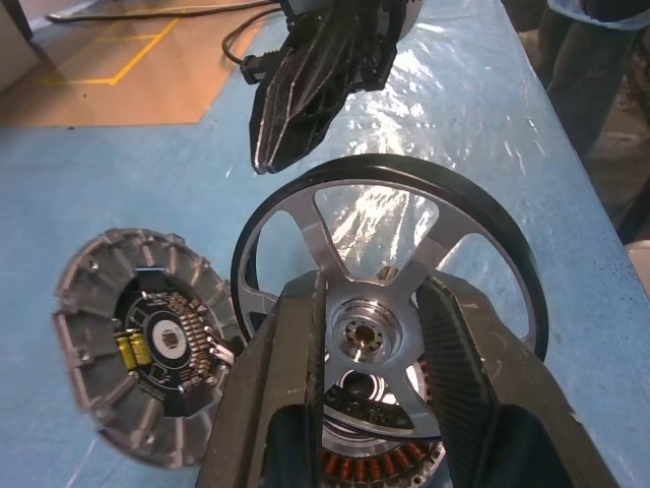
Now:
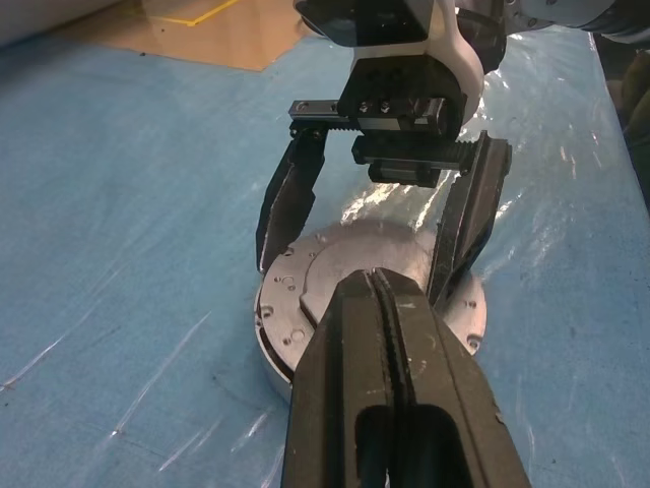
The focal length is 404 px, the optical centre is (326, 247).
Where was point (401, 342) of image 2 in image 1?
on the gripper
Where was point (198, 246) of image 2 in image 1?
hidden
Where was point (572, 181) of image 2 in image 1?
[522, 177]
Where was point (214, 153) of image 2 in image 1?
[174, 226]
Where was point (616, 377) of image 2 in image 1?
[606, 375]
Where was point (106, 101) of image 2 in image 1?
[47, 191]
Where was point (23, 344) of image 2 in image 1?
out of view
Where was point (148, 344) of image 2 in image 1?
hidden
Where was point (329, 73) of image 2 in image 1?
hidden
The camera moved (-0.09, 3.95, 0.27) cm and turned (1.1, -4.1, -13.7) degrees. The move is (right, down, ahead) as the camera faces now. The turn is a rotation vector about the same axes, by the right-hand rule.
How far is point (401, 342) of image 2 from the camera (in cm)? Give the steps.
In image 1: it moves with the camera, so can't triangulate
Estimated depth ≈ 6.8 cm
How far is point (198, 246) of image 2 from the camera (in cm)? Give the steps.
In image 1: hidden, so can't triangulate
Estimated depth ≈ 24.4 cm
